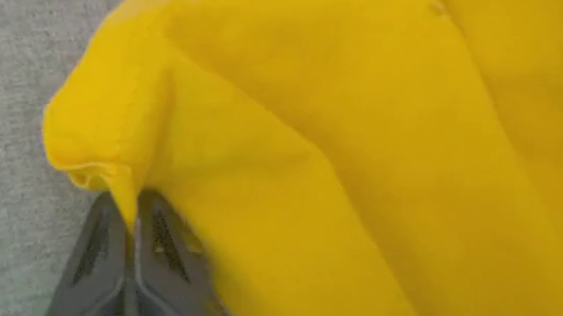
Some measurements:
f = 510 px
Q: please estimate depth for point (x=3, y=295)
In metres, please. Tell me briefly.
A: The estimated depth of point (x=3, y=295) from the camera is 0.087 metres.
Q: What's the camera's distance to point (x=84, y=29)? In metres, please. Tell me briefly.
A: From the lens, point (x=84, y=29) is about 0.107 metres away.
Q: What is the distance between the camera and point (x=45, y=190)? In metres, please. Tell me briefly.
A: Measured from the camera, point (x=45, y=190) is 0.094 metres away.
Q: Point (x=138, y=222) is how far from the camera? In metres, please. Tell me briefly.
A: From where the picture was taken, point (x=138, y=222) is about 0.087 metres away.
Q: Using depth, how far is point (x=92, y=297) from point (x=3, y=295)? In metres, please. Tell me briefly.
A: The estimated distance from point (x=3, y=295) to point (x=92, y=297) is 0.030 metres.
